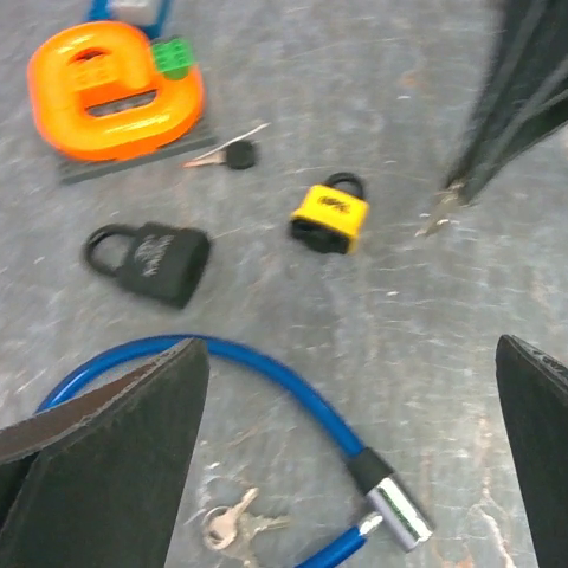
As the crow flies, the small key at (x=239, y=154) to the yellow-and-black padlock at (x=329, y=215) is 10.7 centimetres.
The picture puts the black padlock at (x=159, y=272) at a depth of 34.7 centimetres.
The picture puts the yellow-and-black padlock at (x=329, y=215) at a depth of 36.6 centimetres.
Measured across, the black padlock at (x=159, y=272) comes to 5.2 centimetres.
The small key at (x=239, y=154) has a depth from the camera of 41.5 centimetres.
